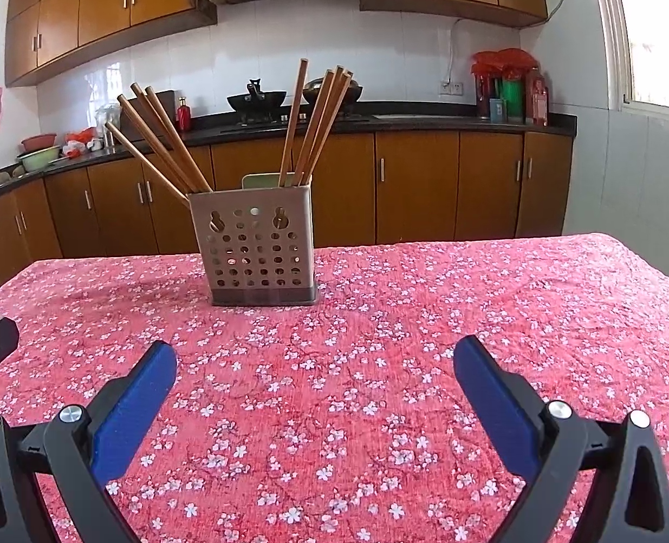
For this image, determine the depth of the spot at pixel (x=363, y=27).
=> 1.63 m.
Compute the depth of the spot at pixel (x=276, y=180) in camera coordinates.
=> 0.38 m.
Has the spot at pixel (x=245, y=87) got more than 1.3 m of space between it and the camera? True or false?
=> True.
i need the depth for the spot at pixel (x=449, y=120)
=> 1.52 m.
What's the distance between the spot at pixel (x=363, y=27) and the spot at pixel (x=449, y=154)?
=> 1.00 m.
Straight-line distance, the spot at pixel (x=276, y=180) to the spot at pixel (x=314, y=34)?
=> 1.82 m.
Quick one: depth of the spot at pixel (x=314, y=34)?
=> 1.64 m.
